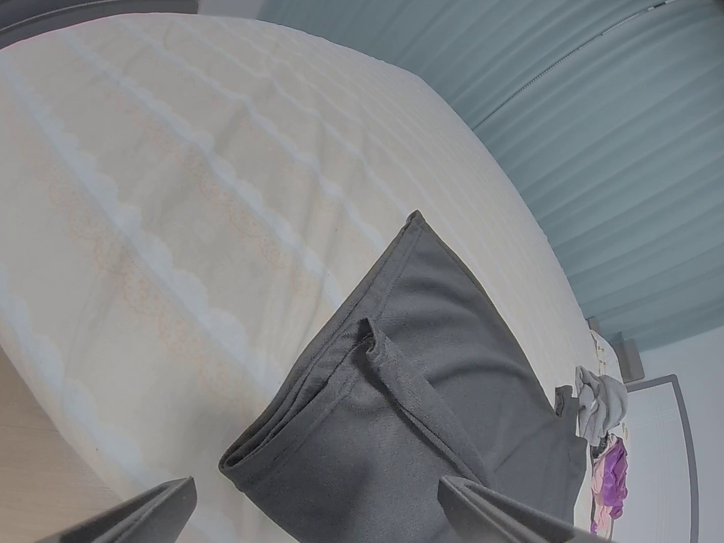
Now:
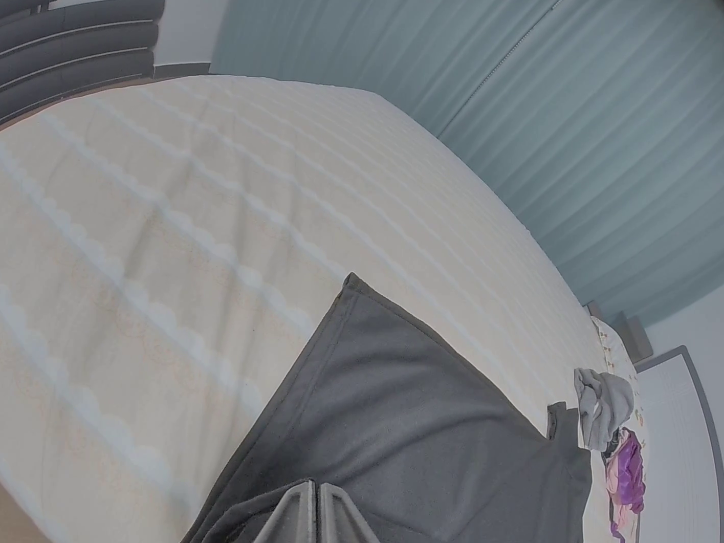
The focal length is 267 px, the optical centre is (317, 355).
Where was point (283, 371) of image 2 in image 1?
[360, 274]
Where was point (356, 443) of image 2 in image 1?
[422, 357]
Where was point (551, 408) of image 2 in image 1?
[558, 390]
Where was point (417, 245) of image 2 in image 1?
[461, 211]
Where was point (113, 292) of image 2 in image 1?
[200, 161]
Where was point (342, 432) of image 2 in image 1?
[410, 342]
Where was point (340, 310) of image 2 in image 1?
[407, 238]
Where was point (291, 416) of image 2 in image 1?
[369, 314]
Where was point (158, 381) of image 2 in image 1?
[243, 248]
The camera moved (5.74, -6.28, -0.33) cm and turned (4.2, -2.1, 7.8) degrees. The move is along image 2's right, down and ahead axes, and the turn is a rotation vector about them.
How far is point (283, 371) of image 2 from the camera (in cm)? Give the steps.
In image 1: (360, 274)
Lens distortion: small
Corrected for the turn = (360, 274) rotated by (-4.2, 2.1, -7.8) degrees = (359, 289)
Disparity in y = 289 - 371 = -82 px
Pixels from centre = 289 - 355 = -66 px
Depth = (focal length × move down - pixels from centre × move ahead) / disparity = (267 × (-6.28) - (-66) × (-0.33)) / (-82) = (-1676.76 - 21.78) / (-82) = -1698.54 / (-82) = 20.7 cm
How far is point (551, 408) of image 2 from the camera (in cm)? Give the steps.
In image 1: (558, 390)
Lens distortion: too large to triangulate
Depth by eye ≈ 36.3 cm
